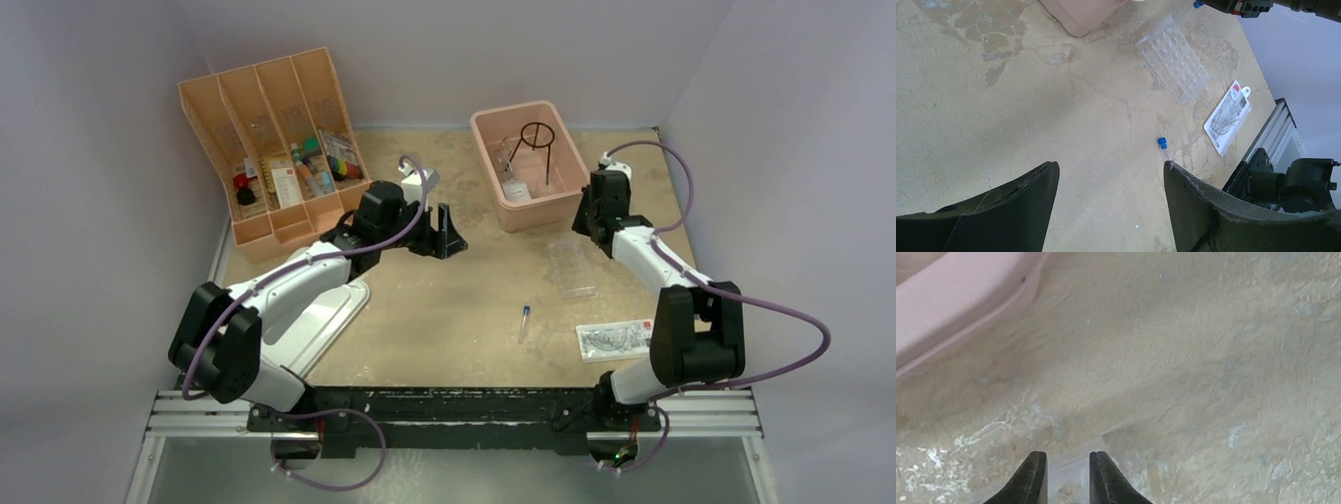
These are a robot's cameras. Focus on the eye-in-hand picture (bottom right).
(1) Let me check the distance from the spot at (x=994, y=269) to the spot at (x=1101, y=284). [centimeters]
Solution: Around 14.8 cm.
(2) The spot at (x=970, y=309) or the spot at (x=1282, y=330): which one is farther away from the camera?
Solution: That's the spot at (x=1282, y=330).
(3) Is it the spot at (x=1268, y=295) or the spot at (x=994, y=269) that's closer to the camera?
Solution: I'd say the spot at (x=994, y=269).
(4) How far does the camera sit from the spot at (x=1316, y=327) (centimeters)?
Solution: That's 23.5 cm.
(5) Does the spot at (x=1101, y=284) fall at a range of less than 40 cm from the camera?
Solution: Yes
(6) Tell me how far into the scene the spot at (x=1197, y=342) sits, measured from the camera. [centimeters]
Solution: Its depth is about 23.5 cm.
